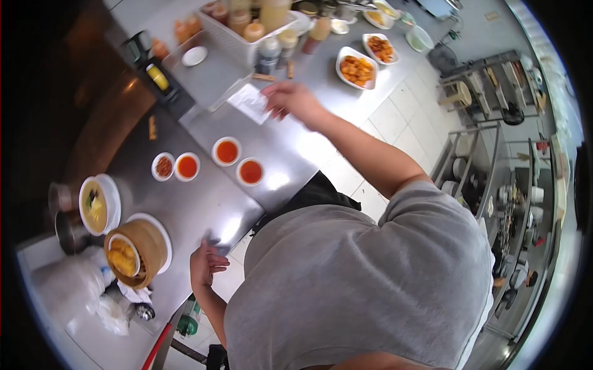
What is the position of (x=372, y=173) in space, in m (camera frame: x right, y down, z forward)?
(0.128, -0.029, 0.315)

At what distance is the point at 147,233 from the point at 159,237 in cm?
6.1

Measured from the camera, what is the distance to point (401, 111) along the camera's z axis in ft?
5.31

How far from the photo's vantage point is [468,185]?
4.048ft

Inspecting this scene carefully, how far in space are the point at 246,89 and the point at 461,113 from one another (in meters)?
2.96

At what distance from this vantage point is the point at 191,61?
391 millimetres

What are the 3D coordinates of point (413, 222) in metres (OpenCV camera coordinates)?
(0.104, 0.030, 0.148)

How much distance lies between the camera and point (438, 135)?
1747 mm

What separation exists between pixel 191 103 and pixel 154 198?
1.23 m

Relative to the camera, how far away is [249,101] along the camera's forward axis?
1.551 feet

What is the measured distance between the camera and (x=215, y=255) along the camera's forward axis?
435 millimetres

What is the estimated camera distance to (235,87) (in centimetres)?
44.4

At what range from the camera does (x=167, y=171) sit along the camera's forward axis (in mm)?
423

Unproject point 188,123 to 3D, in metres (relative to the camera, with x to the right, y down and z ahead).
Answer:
(-0.306, -0.182, 0.434)

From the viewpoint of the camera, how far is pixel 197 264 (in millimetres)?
379
